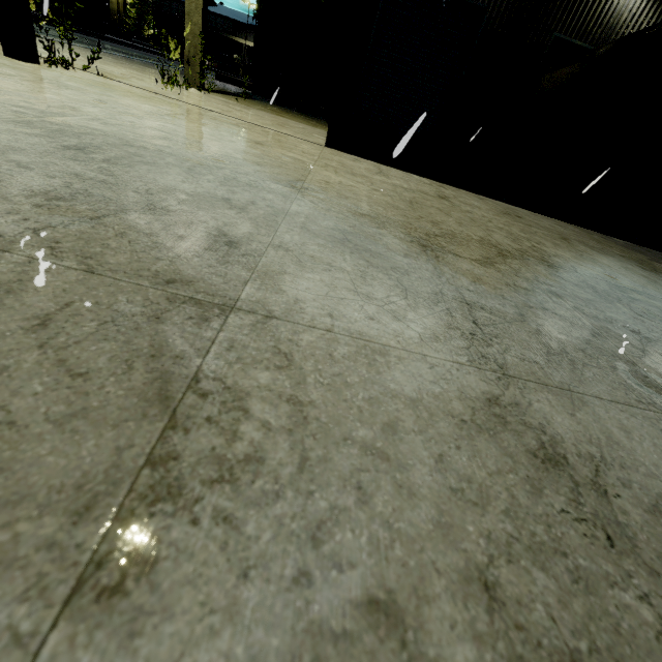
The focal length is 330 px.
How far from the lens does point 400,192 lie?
103 inches

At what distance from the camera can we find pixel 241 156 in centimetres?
209

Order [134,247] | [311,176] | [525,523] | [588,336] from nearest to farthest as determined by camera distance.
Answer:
[525,523] < [134,247] < [588,336] < [311,176]

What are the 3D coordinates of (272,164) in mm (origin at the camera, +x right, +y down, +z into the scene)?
(-378, -1075, 2143)

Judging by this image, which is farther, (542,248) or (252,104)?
(252,104)

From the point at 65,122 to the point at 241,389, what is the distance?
193 centimetres

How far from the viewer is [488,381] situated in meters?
0.77

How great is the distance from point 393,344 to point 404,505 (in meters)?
0.39

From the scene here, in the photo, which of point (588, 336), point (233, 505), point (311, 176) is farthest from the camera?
point (311, 176)

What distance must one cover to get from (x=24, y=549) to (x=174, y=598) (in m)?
0.15

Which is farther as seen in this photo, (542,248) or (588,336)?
(542,248)

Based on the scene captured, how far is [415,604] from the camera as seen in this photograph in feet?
1.20

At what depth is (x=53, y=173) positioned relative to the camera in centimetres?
107

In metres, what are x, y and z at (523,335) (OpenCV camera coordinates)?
(0.60, 0.01, 1.03)

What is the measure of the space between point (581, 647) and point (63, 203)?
1.36 m

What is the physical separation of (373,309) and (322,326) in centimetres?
20

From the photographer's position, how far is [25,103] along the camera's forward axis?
1.70 meters

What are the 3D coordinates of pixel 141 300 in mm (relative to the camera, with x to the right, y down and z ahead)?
(-381, -61, 665)

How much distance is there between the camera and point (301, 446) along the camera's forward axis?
49 cm

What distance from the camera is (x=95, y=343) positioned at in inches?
21.4

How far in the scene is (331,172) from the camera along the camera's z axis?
2529 millimetres

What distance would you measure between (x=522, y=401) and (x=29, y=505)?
2.75 ft

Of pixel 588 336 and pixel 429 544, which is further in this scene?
pixel 588 336
